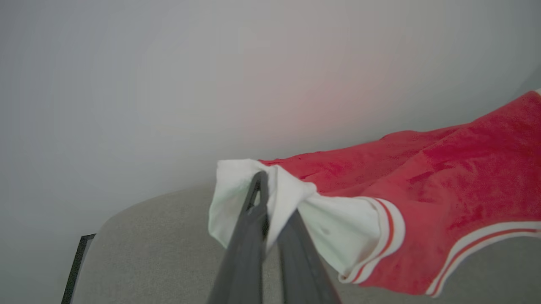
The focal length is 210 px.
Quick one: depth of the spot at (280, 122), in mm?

405 millimeters

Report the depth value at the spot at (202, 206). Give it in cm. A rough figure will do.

34 centimeters

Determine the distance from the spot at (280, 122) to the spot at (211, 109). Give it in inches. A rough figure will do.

5 inches

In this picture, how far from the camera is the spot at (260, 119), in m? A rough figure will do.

0.39 meters

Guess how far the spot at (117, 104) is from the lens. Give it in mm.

347 millimeters

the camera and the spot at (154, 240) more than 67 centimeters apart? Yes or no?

no

